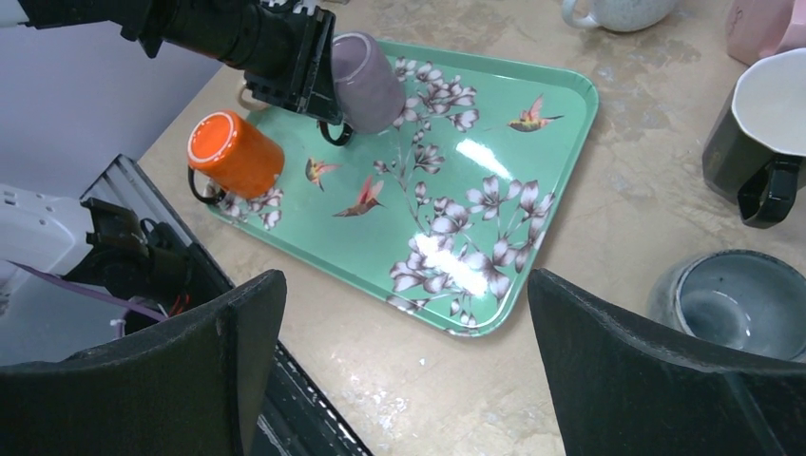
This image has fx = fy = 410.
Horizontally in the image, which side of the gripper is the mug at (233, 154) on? Left.
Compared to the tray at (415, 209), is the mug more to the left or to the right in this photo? Left.
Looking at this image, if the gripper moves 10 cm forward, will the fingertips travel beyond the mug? No.
